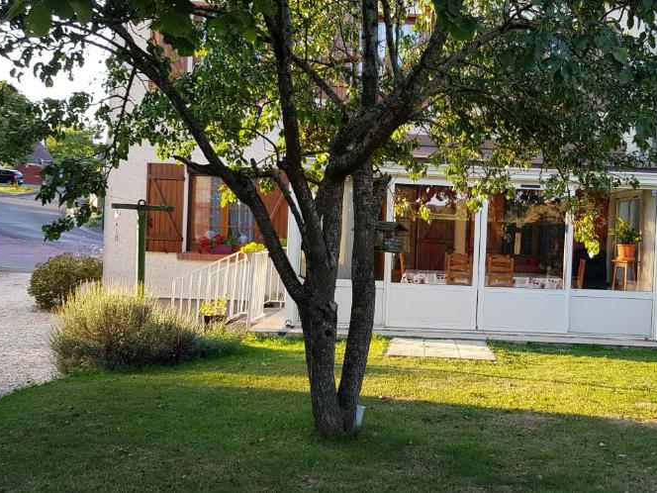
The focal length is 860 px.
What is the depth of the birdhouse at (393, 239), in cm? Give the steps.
Opposite edges: (374, 237), (408, 237)
Real size ≈ 25.7 cm
Apparent size = 408 - 374 = 34 px
Distance = focal length × real size / apparent size = 860 × 25.7 / 34 = 650.1 cm
